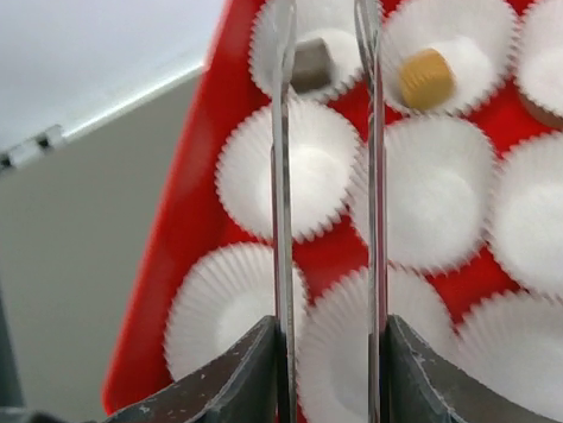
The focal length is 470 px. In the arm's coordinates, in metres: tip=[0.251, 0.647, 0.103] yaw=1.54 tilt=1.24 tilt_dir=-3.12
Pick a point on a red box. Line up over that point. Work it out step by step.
Red box: at (193, 225)
Going straight down, the gripper lands at: (358, 363)
Gap right in the image ≈ -0.073 m
Gap up in the image ≈ 0.060 m
Image right, in the arm's axes = (cos(yaw), sin(yaw)) = (cos(1.54), sin(1.54)) = (0.031, 1.000)
Image up, in the arm's axes = (-sin(yaw), cos(yaw)) = (-1.000, 0.031)
Move = gap right · image right + gap up · image up = -0.073 · (0.031, 1.000) + 0.060 · (-1.000, 0.031) = (-0.062, -0.071) m
Target = tip + move = (0.251, 0.647) + (-0.062, -0.071) = (0.189, 0.576) m
Length of the move = √((-0.062)² + (-0.071)²) = 0.094 m
Lined up to begin with (within 0.02 m)? 0.094 ≥ 0.02, so no
